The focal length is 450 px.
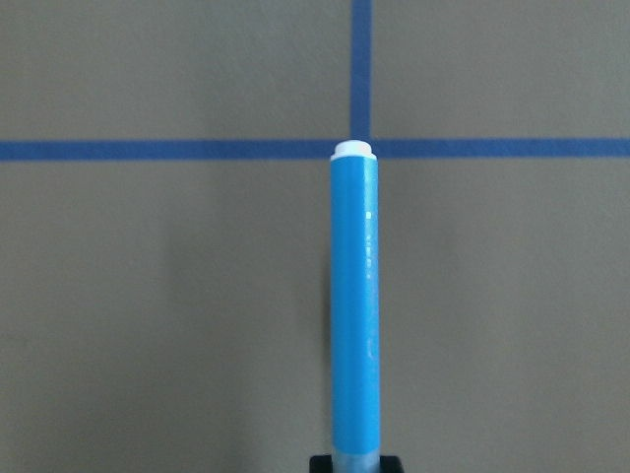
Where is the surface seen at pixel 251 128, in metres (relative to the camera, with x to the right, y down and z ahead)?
(-0.031, -0.052, 0.221)

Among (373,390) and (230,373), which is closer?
(373,390)

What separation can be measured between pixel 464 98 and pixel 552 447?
0.607 ft

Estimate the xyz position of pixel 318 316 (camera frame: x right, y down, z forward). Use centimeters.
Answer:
(0.2, 4.0, 22.4)

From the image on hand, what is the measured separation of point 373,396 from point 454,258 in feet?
0.351

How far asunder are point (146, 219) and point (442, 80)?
16.1 cm

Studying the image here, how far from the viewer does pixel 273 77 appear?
22.1 cm

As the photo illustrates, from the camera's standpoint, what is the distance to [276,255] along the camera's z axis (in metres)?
0.222

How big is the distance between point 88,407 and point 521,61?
27.3 cm

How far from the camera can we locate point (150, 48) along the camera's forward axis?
0.713 ft

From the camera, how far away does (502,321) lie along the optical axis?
0.757ft

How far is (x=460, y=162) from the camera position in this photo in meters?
0.228

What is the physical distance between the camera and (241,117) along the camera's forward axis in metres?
0.220

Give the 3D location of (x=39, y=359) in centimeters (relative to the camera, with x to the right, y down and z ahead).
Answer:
(-13.1, 5.9, 21.5)

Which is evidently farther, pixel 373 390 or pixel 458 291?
pixel 458 291

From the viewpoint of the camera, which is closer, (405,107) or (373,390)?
(373,390)

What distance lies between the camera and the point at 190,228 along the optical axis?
21.9cm

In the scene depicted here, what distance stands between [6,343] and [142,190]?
0.096 metres

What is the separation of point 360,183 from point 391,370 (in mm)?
122

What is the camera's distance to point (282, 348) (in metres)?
0.222

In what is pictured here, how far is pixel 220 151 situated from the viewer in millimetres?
219
